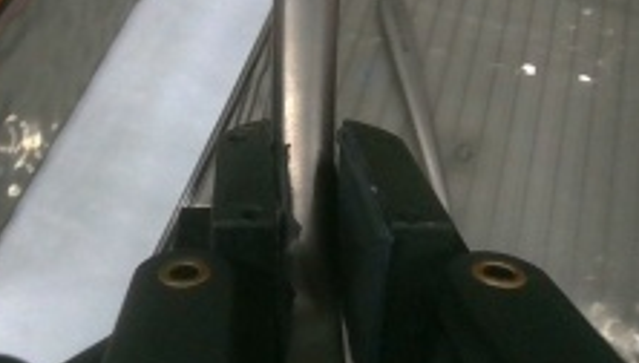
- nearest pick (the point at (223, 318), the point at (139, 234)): point at (223, 318)
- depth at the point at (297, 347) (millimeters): 91
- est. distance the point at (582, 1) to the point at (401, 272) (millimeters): 274
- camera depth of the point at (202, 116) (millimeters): 266
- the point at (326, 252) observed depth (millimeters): 96
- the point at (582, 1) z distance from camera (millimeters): 306
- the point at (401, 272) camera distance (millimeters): 76
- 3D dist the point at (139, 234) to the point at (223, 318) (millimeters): 185
